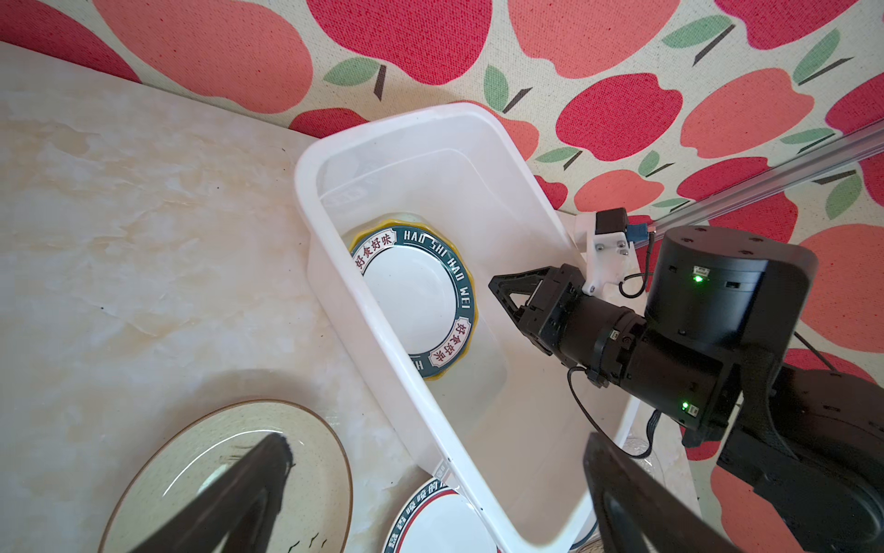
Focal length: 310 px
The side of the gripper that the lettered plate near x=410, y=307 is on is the left.
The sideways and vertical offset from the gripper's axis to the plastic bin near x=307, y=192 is 8.4 centimetres left and 3.8 centimetres up.
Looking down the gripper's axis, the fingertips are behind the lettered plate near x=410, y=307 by 26.8 centimetres.
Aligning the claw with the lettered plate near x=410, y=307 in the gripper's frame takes 2.6 centimetres left and 12.6 centimetres down.
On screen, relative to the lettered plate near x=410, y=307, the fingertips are lower.
